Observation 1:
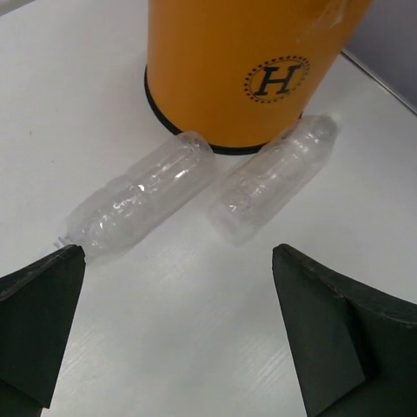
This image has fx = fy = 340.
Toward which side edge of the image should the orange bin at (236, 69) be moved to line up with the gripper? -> left
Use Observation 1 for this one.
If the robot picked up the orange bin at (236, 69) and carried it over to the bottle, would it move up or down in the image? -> down
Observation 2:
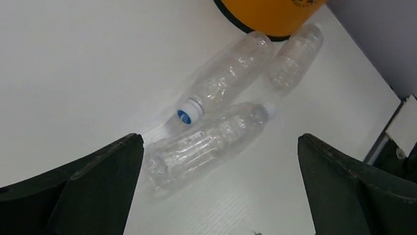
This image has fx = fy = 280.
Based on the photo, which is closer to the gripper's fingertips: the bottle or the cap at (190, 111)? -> cap
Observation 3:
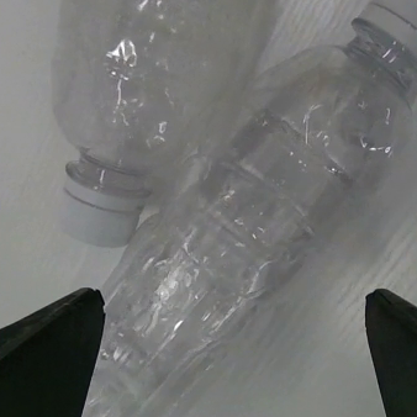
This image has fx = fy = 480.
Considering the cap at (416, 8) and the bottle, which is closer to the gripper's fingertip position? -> bottle
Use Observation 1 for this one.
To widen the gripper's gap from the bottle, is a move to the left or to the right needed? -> left
